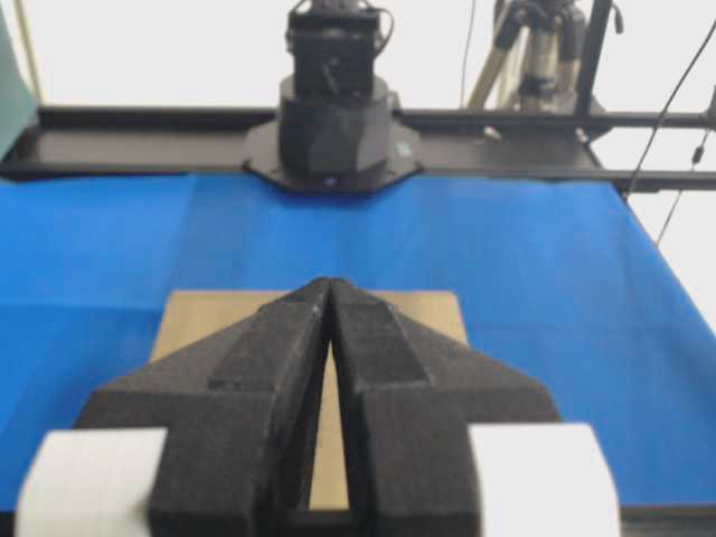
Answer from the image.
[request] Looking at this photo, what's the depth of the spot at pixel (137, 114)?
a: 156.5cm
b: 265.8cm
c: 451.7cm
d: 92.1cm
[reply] d
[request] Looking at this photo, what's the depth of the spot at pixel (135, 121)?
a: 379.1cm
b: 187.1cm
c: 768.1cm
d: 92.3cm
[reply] d
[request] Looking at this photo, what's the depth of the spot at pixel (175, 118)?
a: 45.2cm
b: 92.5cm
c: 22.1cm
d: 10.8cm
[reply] b
